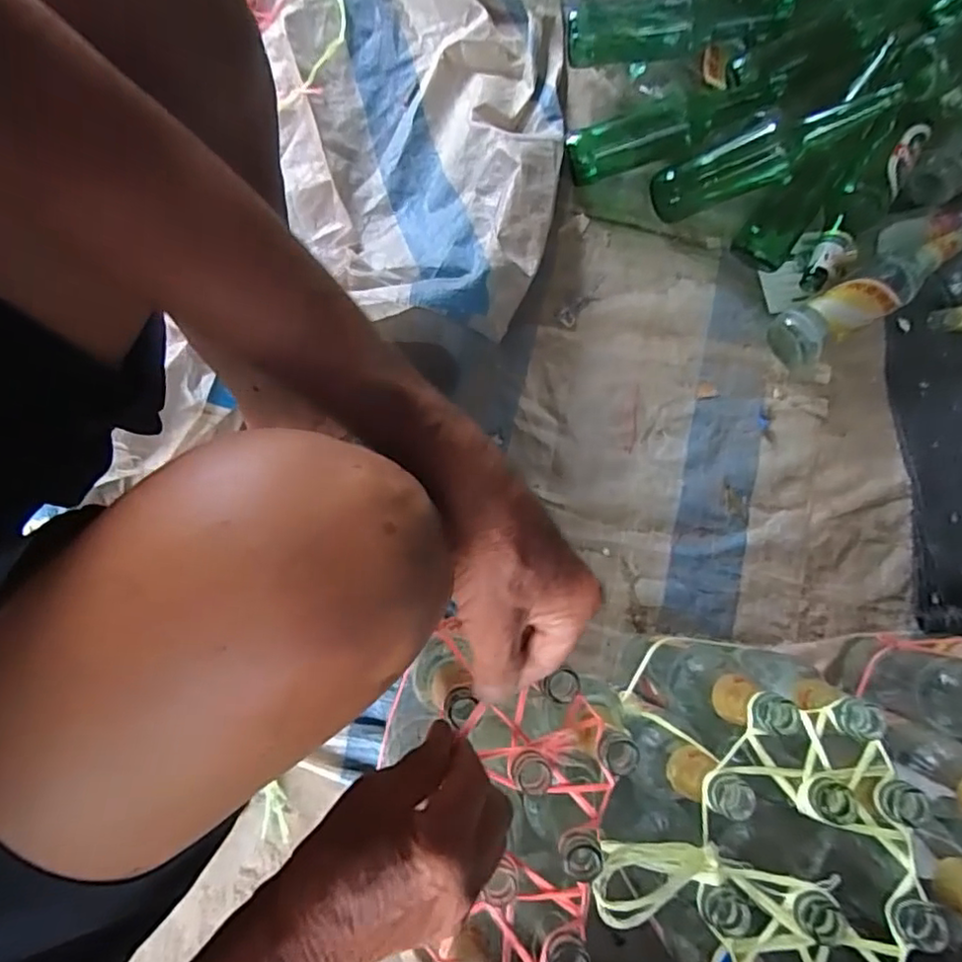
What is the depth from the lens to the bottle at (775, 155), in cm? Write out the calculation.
Opposite edges: (655, 214), (895, 89)
Actual size parallel to the image plane: about 33.0 cm
Size in the image = sqrt((895 - 655)^2 + (214 - 89)^2) = 271 px
Focal length: about 600 px
Distance from the camera = focal length * actual size / size in the image = 600 * 33.0 / 271 = 73.1 cm
